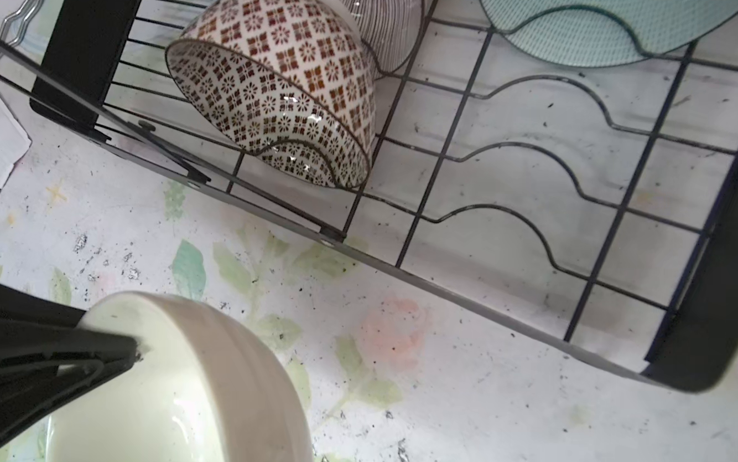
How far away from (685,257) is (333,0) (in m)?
0.212

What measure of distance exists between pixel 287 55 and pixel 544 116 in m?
0.159

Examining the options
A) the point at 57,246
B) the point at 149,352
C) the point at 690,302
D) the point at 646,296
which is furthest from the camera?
the point at 57,246

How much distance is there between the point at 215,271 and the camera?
26.6 centimetres

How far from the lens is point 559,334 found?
21.8 centimetres

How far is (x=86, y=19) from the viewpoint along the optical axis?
0.265 m

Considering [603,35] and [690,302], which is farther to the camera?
[603,35]

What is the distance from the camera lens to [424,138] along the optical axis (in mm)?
254

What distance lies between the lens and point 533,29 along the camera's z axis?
238 mm

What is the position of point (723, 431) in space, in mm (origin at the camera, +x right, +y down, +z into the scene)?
(168, 92, 198)

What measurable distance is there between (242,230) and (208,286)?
4.8 cm

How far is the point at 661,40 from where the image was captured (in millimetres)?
217

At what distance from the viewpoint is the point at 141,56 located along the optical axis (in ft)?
1.061

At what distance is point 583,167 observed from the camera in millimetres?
233

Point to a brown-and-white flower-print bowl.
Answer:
(275,86)

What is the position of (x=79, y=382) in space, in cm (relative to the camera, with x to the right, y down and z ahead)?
(-10.9, 5.3, 11.8)

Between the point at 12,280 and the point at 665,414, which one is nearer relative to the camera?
the point at 665,414

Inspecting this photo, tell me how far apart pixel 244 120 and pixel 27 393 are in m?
0.184
